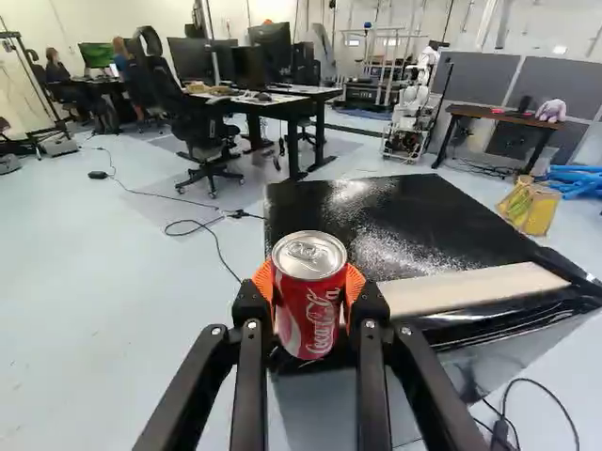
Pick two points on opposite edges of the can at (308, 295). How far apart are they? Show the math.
Physical span ≈ 11.3 cm
Edge pixels: (308, 230), (308, 359)
Span in the image = 359 - 230 = 129 px
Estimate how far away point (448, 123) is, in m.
2.868
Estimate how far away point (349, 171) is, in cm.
265.3
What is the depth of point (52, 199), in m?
2.038
